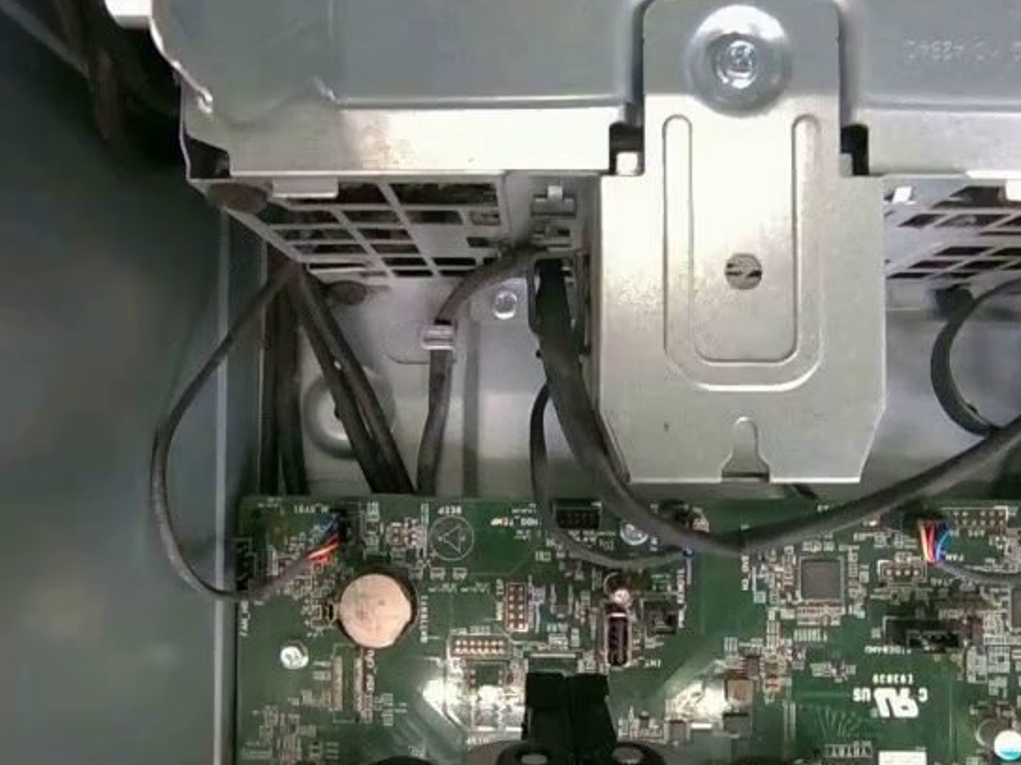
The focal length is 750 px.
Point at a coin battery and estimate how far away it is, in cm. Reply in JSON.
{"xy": [376, 606], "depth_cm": 20.1}
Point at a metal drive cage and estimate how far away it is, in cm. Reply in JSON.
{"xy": [734, 241], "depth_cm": 12.6}
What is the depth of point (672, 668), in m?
0.21
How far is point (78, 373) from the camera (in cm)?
13.9
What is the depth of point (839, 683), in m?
0.20
